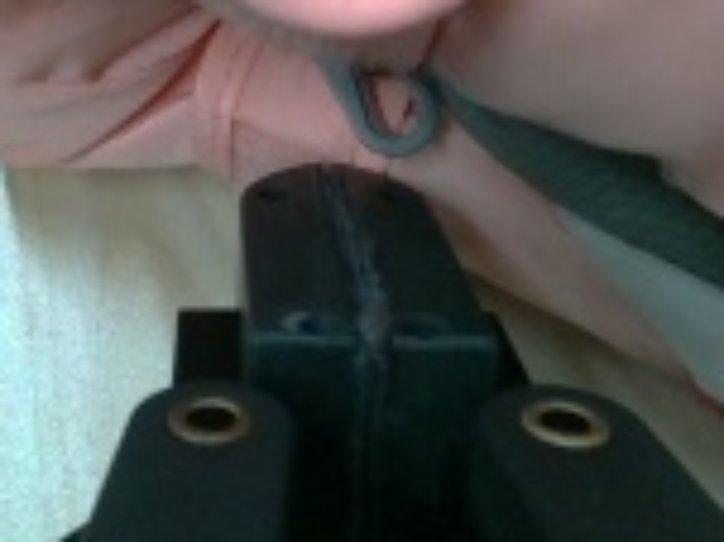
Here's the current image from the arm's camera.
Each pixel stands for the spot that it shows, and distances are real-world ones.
The point at column 558, row 309 from the point at column 424, row 338, distance?
Answer:
~4.2 centimetres.
the depth at the point at column 122, row 136?
Answer:
~13.5 centimetres.
Now find how far the point at column 448, row 290 is from the point at column 208, row 429.
Answer:
~2.2 centimetres.
